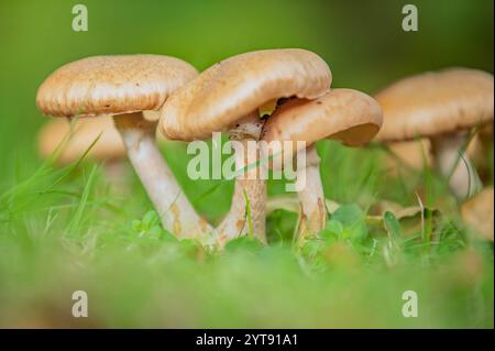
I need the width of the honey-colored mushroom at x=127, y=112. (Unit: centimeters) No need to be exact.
6
